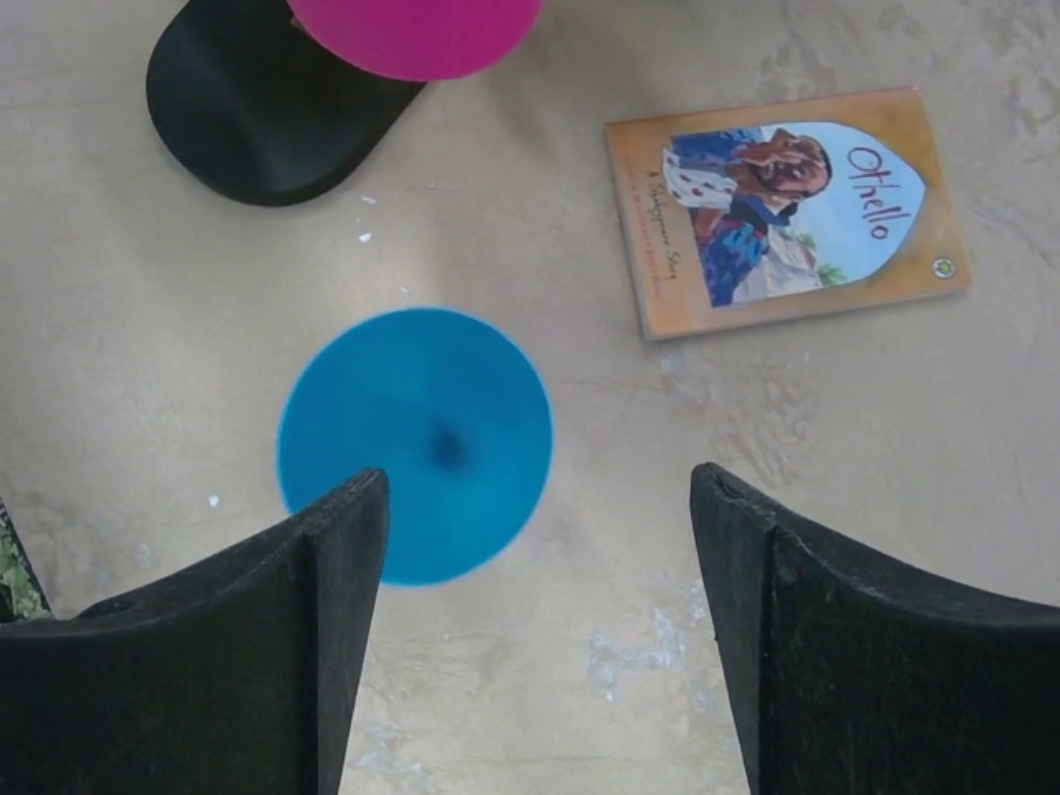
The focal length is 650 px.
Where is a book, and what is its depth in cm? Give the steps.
Location: (785, 211)
Opposite edges: (773, 104), (806, 316)
Apparent span = sqrt((806 - 773)^2 + (316 - 104)^2) = 215 px
Real span: about 13.0 cm
Depth = focal length * real span / apparent span = 650 * 13.0 / 215 = 39.3 cm
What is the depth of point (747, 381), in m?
0.375
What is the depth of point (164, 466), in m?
0.346
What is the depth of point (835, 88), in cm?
39.4
